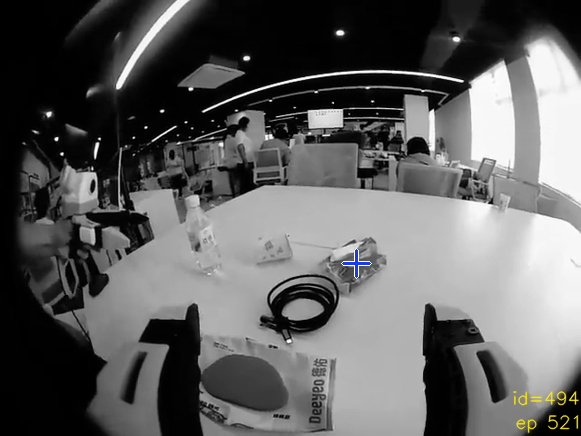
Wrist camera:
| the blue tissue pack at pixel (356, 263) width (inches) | 3.2 |
